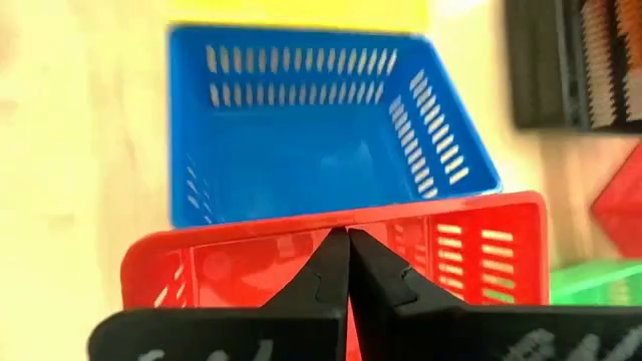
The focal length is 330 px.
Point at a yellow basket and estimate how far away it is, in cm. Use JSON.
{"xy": [319, 18], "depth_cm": 16.5}
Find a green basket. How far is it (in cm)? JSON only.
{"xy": [600, 282], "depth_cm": 23.4}
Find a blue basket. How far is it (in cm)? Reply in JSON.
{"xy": [322, 125], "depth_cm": 22.8}
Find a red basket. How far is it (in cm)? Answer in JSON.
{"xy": [468, 240], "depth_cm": 15.8}
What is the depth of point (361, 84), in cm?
22.0
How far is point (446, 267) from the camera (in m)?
0.175
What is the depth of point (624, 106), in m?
0.279
